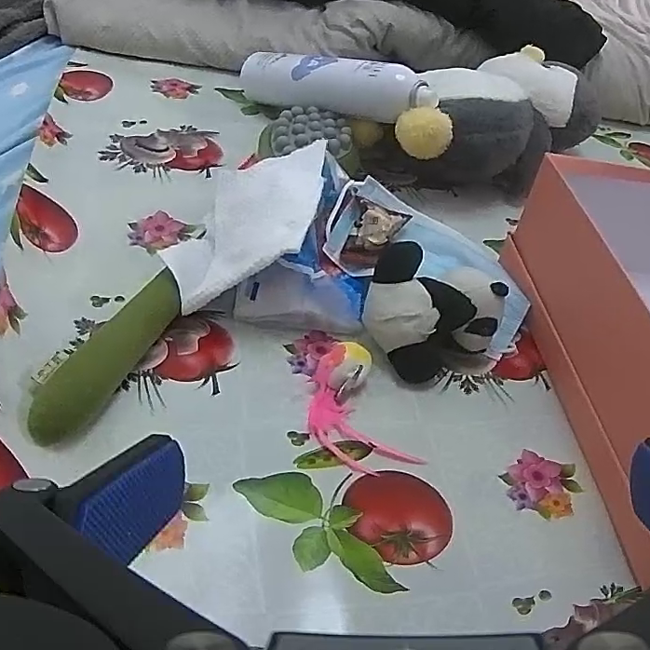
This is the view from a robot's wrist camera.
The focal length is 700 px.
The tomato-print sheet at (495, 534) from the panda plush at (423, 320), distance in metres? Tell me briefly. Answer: Best guess: 0.164 metres.
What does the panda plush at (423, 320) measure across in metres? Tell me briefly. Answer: Roughly 0.104 metres.
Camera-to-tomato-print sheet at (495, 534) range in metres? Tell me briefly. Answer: Depth: 0.424 metres.
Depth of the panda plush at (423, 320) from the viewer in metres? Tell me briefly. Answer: Looks like 0.507 metres.
